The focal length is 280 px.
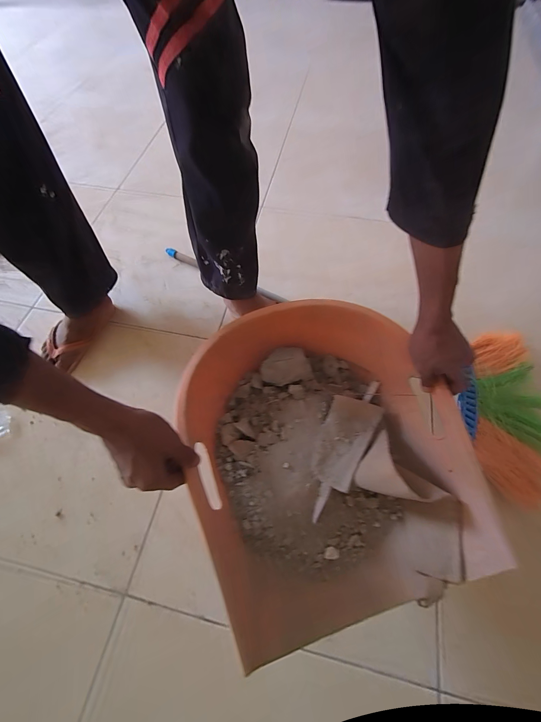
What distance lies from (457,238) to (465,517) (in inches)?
13.39

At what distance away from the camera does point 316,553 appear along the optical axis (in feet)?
1.23

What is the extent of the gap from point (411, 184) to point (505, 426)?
0.54 metres

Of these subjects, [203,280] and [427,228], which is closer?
[427,228]

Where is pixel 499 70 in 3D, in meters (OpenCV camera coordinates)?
(0.150, -0.189, 0.186)

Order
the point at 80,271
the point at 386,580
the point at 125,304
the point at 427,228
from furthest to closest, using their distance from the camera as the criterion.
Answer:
the point at 125,304
the point at 80,271
the point at 386,580
the point at 427,228

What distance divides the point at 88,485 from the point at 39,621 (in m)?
0.19

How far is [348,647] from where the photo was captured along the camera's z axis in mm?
435

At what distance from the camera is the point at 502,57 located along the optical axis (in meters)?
0.18

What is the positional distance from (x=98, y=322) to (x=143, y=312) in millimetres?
106

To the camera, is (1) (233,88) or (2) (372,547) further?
(2) (372,547)

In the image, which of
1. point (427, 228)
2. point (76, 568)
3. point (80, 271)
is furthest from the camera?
point (80, 271)

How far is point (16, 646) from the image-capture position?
0.42 meters

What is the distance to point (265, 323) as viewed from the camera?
0.47m

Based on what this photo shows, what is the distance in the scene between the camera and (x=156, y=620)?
448mm

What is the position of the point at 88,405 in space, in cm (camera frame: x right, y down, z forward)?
(-17.1, 4.1, 26.7)

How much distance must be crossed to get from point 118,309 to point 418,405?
0.71 metres

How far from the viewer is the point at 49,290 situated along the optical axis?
565 millimetres

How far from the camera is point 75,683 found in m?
0.41

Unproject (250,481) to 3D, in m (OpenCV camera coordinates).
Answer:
(-0.029, 0.170, 0.404)

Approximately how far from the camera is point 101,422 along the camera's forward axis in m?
0.27

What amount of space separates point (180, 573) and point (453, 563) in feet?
1.35

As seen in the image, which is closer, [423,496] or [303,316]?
[423,496]
